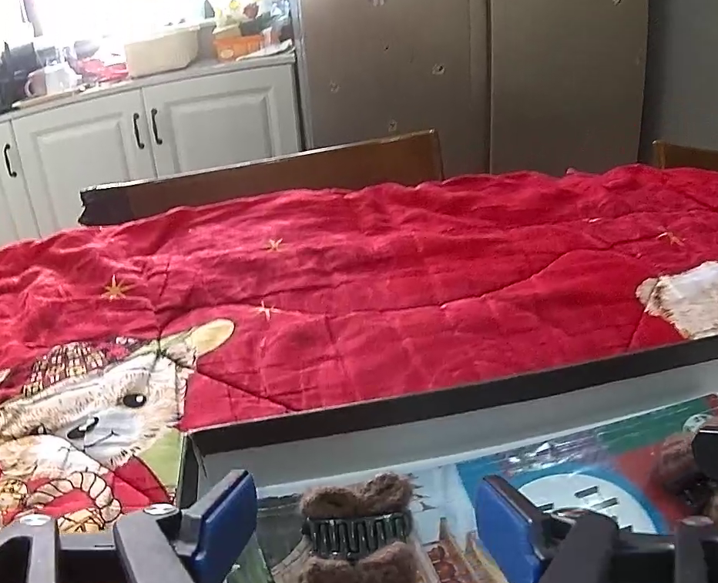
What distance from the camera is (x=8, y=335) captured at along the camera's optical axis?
15.09 inches

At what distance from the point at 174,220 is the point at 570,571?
0.503 m

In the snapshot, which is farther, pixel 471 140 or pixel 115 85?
pixel 115 85

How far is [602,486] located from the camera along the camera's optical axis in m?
0.230

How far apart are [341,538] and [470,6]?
1330 millimetres

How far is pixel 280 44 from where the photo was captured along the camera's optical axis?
1655 mm

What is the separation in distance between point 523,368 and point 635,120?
138.5 cm

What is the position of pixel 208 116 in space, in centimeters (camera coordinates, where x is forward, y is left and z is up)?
(161.6, 44.6, 52.5)

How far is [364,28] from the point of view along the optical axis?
4.065 ft

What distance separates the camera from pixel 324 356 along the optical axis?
1.122 feet

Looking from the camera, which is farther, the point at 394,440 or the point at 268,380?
the point at 268,380

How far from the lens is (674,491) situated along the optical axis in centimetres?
21.5

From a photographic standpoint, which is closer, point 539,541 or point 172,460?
point 539,541

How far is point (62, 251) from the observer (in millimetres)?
477

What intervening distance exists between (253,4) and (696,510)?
6.009 feet

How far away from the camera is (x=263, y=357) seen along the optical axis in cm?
34.2

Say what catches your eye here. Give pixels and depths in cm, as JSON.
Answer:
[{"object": "shallow box", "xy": [455, 394], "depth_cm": 25.2}, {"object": "fuzzy brown hair clip", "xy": [354, 548], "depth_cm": 18.5}]

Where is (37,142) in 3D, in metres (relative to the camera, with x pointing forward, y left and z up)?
(1.546, 0.996, 0.484)
